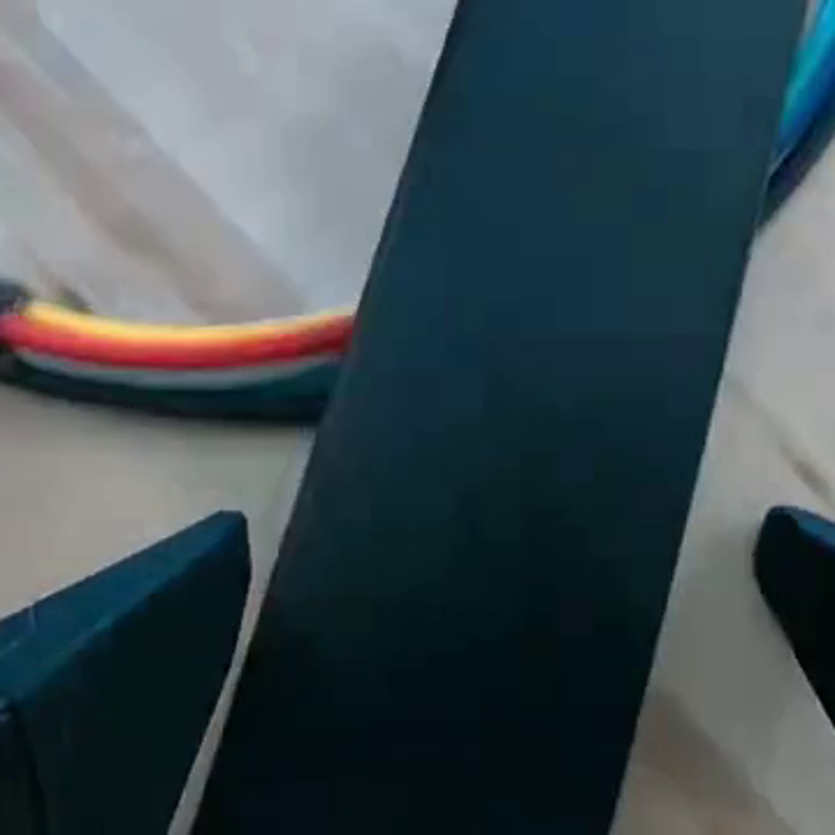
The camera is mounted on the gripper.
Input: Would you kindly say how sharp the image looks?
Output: Rather soft and slightly blurry
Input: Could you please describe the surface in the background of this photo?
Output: Pale and smooth, with brownish streaks
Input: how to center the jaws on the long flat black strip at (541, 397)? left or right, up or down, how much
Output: Move 0.2 cm to the right and 2.5 cm up to align with the long flat black strip at (541, 397).
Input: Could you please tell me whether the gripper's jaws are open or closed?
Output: Open
